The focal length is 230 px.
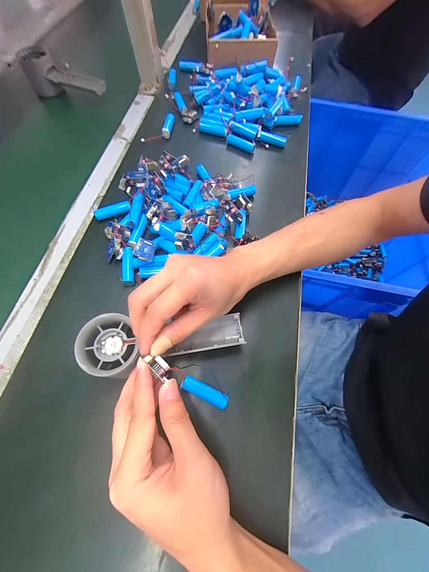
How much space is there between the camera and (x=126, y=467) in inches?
5.69

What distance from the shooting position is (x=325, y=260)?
300 mm

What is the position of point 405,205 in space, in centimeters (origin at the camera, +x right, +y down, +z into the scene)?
(22.9, -9.5, 27.9)

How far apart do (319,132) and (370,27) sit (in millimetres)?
257

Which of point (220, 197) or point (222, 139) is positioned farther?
point (222, 139)

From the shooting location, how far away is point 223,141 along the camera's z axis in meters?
0.412

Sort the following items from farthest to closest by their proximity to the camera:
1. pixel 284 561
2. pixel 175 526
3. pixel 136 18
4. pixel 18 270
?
pixel 18 270, pixel 136 18, pixel 284 561, pixel 175 526

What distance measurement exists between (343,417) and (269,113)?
1.745 feet

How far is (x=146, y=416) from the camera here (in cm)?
16.2

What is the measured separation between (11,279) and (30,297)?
0.694 meters

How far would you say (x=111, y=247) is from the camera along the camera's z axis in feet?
0.960

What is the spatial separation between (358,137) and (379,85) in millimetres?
209

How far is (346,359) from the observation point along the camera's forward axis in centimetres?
42.0

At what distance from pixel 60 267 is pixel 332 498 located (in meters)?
0.532

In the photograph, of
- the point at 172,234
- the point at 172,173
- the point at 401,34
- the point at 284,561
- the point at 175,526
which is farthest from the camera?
the point at 401,34

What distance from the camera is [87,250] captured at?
0.315 metres

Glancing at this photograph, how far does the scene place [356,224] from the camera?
29.2 centimetres

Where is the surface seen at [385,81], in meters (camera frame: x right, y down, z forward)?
(0.527, -0.630, 0.738)

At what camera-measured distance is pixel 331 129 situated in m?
0.684

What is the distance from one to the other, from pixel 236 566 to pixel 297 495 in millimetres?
289

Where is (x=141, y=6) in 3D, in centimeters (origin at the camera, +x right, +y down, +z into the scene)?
(-11.4, -43.5, 37.6)

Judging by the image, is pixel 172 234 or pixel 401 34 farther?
pixel 401 34

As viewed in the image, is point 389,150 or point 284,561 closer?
point 284,561
